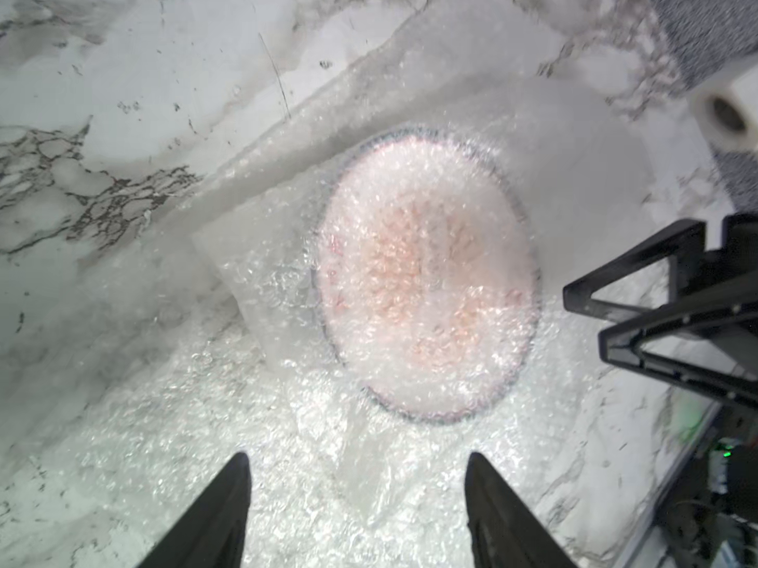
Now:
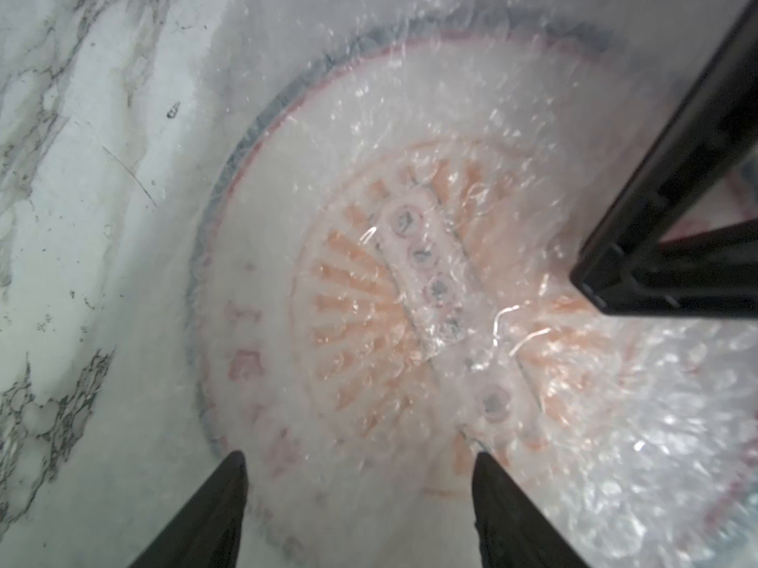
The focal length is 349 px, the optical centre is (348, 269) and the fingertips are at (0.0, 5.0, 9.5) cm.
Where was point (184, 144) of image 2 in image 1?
[325, 91]
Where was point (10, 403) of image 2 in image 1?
[38, 144]
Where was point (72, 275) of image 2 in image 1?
[184, 94]
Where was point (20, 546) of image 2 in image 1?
out of view
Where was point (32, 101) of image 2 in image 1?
out of view
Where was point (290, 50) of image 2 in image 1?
[412, 105]
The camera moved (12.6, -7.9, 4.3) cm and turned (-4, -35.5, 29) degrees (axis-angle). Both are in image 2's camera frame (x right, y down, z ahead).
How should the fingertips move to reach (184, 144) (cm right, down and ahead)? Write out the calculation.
In image 1: (325, 91)
Lens distortion: small
Without the rotation = (325, 91) rotated by (4, 35.5, -29) degrees = (446, 24)
Shift in x = 446 - 184 = 262 px
Pixels from centre = 446 - 348 = 98 px
Depth = (focal length * move right - pixels from centre * move ahead) / shift = (349 * 12.6 - 98 * 4.3) / 262 = (4397.4 - 421.4) / 262 = 3976 / 262 = 15.2 cm
Right of the camera: about -7.2 cm
Down from the camera: about -5.1 cm
From the fingertips = (right, down, depth) - fingertips = (-7.2, -5.1, 15.2) - (0.0, 5.0, 9.5) = (-7.2, -10.1, 5.7) cm
Between the fingers? no
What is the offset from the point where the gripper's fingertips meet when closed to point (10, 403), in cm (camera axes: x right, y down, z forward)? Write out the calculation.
In image 1: (38, 144)
Lens distortion: small
Without the rotation = (38, 144) rotated by (4, 35.5, -29) degrees = (284, 233)
Shift in x = 284 - 10 = 274 px
Pixels from centre = 284 - 348 = -64 px
Depth = (focal length * move right - pixels from centre * move ahead) / shift = (349 * 12.6 - (-64) * 4.3) / 274 = (4397.4 - (-275.2)) / 274 = 4672.6 / 274 = 17.1 cm
Right of the camera: about -16.7 cm
Down from the camera: about 6.2 cm
From the fingertips = (right, down, depth) - fingertips = (-16.7, 6.2, 17.1) - (0.0, 5.0, 9.5) = (-16.7, 1.2, 7.6) cm
Between the fingers? no
